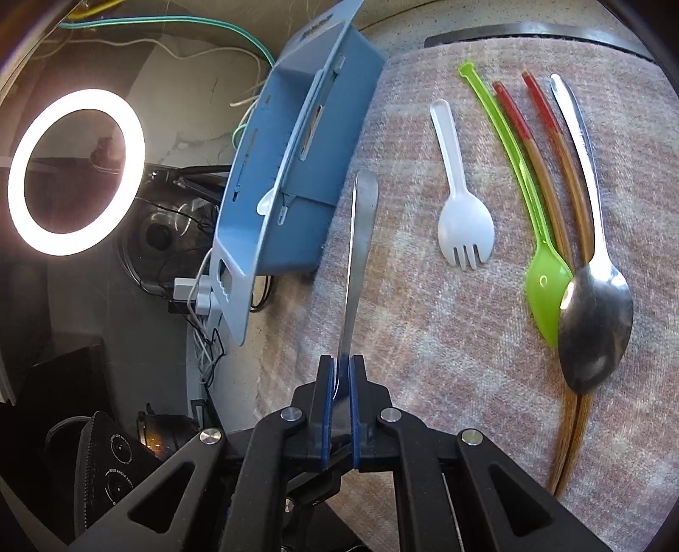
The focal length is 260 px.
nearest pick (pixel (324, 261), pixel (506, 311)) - Pixel (506, 311)
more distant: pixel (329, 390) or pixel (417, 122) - Pixel (417, 122)
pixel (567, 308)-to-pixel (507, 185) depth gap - 3.1 cm
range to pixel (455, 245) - 12.1 cm
